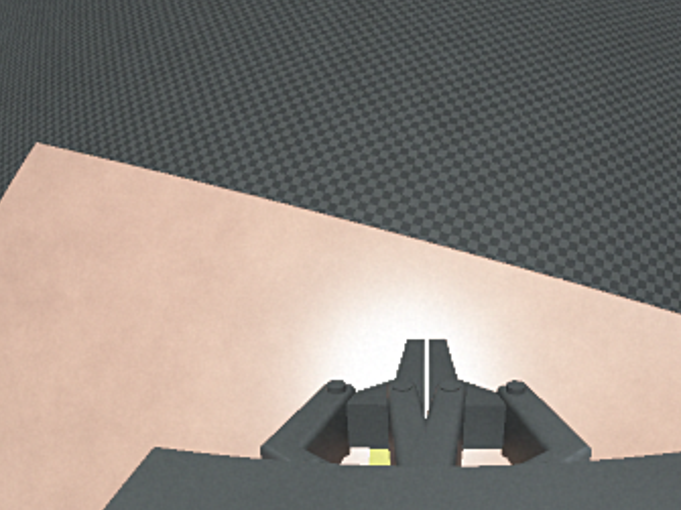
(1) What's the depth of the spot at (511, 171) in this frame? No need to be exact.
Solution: Depth: 4 feet.
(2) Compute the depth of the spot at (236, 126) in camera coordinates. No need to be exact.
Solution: Roughly 5 feet.
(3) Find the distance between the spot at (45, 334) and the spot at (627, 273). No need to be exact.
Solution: 4 feet or so.
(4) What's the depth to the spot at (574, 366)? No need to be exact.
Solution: 1 foot, roughly.
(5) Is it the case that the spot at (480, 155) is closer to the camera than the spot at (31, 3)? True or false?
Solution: True
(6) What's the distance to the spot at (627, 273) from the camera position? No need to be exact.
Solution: The spot at (627, 273) sits about 3 feet away.
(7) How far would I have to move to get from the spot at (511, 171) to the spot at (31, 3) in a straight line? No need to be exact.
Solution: Estimated: 8 feet.
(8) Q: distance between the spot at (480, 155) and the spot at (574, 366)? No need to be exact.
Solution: Close to 3 feet.
